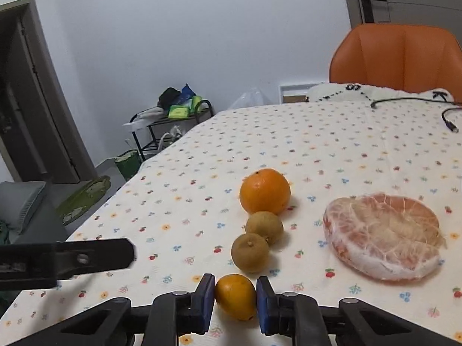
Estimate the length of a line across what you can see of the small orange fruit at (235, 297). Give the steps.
Actual size ≈ 2.3 cm
Endpoints: (235, 273), (236, 320)
Size in the image = sqrt((236 - 235)^2 + (320 - 273)^2) = 47 px
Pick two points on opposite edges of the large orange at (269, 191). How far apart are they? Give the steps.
Actual size ≈ 4.2 cm
Endpoints: (239, 191), (291, 192)
Size in the image = sqrt((291 - 239)^2 + (192 - 191)^2) = 52 px
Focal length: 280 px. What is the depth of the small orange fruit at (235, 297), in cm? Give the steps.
Distance from the camera = focal length * actual size / size in the image = 280 * 2.3 / 47 = 13.7 cm
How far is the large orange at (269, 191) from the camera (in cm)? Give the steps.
Distance from the camera = focal length * actual size / size in the image = 280 * 4.2 / 52 = 22.6 cm
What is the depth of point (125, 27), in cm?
167.3
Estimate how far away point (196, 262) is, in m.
0.212
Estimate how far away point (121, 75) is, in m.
1.971
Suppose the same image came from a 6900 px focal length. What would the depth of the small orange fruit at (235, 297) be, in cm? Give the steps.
Distance from the camera = focal length * actual size / size in the image = 6900 * 2.3 / 47 = 337.7 cm
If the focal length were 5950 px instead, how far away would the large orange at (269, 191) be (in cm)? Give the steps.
Distance from the camera = focal length * actual size / size in the image = 5950 * 4.2 / 52 = 480.6 cm
